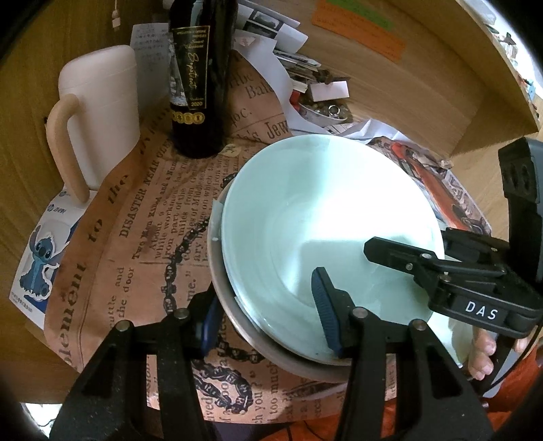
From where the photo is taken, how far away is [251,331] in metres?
0.077

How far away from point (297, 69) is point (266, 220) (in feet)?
0.827

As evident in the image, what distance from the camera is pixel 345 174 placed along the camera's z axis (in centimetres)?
15.5

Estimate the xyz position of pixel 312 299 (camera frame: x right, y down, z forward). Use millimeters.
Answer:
(28, 55, 133)

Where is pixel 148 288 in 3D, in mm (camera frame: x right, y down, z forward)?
(-91, 51, 130)

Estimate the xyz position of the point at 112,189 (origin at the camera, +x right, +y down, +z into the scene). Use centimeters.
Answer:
(-15.3, -2.8, 15.8)

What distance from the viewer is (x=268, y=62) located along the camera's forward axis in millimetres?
223

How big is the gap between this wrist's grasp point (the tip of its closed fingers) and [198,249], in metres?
0.064

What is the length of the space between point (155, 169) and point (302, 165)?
177 mm

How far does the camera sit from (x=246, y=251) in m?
0.114

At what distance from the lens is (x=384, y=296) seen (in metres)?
0.130

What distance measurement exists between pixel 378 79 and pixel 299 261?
439 millimetres

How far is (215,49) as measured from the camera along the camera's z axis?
0.149 metres

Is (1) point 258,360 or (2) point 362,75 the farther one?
(2) point 362,75

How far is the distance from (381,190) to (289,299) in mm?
108

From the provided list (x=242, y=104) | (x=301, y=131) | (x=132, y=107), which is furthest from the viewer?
(x=301, y=131)

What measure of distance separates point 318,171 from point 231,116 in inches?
6.51

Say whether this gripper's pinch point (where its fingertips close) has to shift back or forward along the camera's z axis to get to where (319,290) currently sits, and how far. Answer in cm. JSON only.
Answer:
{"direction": "back", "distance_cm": 2.8}

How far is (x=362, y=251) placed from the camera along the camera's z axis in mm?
152

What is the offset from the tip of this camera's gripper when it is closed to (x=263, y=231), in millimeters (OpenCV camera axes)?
(-5, -26, 5)

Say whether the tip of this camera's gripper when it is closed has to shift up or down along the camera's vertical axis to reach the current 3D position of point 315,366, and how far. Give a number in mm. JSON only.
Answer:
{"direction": "down", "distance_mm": 30}

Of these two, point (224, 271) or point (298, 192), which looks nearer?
point (224, 271)

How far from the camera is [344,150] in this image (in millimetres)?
145

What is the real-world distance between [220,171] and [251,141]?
7.5cm

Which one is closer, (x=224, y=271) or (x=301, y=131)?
(x=224, y=271)

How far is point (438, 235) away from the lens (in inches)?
4.41

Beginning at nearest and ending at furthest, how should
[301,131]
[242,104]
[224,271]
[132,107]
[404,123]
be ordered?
[224,271]
[132,107]
[242,104]
[301,131]
[404,123]
